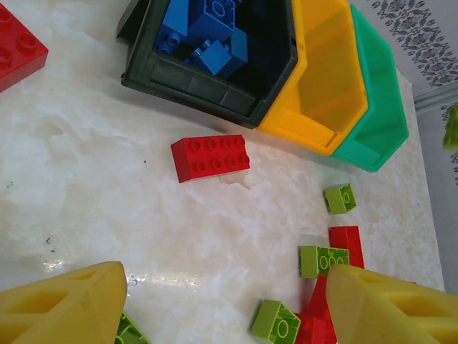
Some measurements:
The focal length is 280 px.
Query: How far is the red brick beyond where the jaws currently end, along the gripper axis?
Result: Still 13.8 cm.
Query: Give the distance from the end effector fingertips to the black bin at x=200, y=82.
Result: I estimate 15.2 cm.
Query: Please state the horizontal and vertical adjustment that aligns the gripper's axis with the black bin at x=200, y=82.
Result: It's 1.9 cm to the left and 4.2 cm up in the gripper's frame.
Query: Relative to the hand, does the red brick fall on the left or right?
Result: Left, I think.
